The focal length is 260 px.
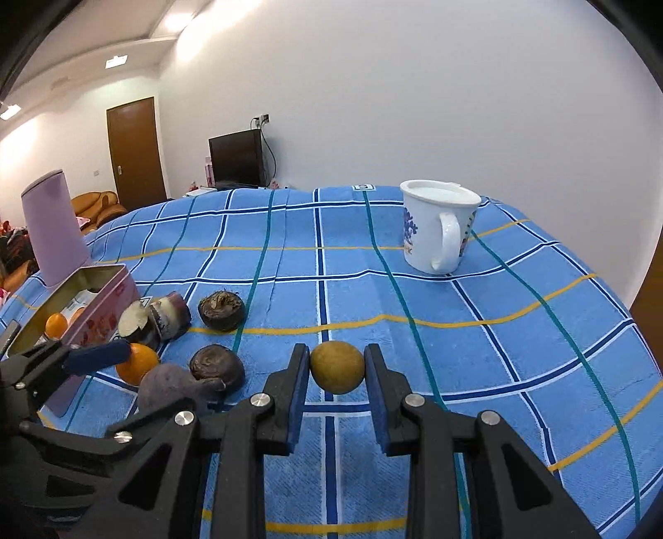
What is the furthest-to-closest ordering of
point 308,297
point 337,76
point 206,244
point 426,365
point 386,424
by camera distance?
1. point 337,76
2. point 206,244
3. point 308,297
4. point 426,365
5. point 386,424

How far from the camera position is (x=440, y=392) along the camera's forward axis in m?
0.156

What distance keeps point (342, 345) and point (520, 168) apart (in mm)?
1159

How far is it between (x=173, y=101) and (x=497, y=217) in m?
4.000

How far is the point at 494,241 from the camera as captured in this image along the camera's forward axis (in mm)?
306

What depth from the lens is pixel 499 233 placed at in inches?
12.27

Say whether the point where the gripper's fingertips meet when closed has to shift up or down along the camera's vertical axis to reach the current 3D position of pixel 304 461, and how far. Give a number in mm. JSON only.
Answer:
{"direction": "down", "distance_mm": 66}

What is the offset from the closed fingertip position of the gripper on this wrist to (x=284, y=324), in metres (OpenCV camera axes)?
(-0.047, -0.002, 0.094)

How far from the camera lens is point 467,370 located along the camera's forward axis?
17.4cm

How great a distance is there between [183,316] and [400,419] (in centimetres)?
21.4

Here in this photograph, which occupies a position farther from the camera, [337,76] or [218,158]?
[218,158]

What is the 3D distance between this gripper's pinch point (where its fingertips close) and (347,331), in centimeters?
8.1

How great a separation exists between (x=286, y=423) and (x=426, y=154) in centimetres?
127.1

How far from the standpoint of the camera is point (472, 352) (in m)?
0.189

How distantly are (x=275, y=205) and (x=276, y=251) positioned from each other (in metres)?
0.096

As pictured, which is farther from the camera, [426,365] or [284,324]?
[284,324]

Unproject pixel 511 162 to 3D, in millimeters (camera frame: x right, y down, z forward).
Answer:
(757, -526, 802)

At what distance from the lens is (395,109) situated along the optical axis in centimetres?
101.5

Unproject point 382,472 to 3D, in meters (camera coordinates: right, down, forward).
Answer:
(0.027, 0.107, 0.115)

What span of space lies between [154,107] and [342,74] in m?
3.784

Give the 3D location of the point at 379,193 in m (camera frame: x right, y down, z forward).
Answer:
(0.072, -0.147, 0.385)

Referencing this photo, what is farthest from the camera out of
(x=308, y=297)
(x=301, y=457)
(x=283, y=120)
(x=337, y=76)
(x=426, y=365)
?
(x=283, y=120)

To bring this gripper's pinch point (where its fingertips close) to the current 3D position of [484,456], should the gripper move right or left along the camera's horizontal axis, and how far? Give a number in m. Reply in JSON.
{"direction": "right", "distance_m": 0.041}

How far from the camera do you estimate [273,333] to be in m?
0.215

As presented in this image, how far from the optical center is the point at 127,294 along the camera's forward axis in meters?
0.233

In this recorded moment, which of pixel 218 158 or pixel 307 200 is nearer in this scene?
pixel 307 200

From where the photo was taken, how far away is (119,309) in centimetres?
21.8
